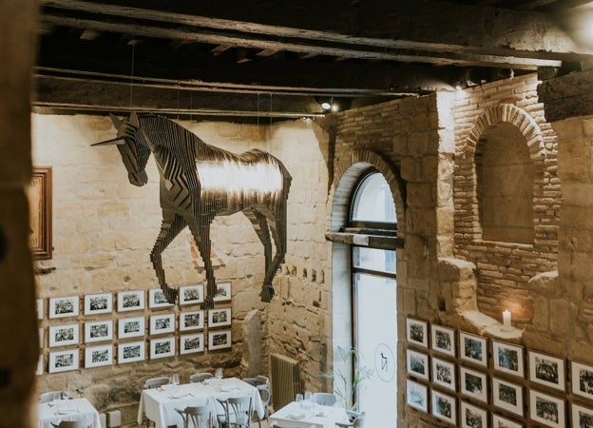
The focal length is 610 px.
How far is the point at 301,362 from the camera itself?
827 cm

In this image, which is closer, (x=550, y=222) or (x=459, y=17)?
(x=459, y=17)

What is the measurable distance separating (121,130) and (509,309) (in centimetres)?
358

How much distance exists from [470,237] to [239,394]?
334cm

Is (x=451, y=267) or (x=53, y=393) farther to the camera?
(x=53, y=393)

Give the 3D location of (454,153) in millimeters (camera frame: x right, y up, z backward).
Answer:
(1534, 585, -5930)

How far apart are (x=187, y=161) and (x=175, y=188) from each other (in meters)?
0.23

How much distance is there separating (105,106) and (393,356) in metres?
4.17

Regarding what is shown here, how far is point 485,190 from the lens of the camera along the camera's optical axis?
5727mm

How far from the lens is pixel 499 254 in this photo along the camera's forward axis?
17.9 ft

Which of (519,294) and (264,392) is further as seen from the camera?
(264,392)

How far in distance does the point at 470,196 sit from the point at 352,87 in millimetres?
1527

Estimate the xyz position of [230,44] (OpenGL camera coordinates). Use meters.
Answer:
(-0.40, 1.03, -3.73)

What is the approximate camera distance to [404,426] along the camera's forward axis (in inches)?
255

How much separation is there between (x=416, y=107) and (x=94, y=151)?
411 centimetres

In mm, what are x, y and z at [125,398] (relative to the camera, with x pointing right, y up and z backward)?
(-2231, -2417, -8000)

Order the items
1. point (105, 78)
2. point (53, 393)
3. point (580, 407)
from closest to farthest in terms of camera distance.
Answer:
1. point (580, 407)
2. point (105, 78)
3. point (53, 393)

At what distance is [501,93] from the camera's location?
5.39 metres

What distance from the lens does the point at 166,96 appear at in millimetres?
6441

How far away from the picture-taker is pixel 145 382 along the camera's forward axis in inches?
306

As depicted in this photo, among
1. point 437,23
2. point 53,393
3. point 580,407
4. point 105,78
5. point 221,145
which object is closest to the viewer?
point 437,23

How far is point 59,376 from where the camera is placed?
25.0ft

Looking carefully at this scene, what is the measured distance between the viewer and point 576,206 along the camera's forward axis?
454 centimetres
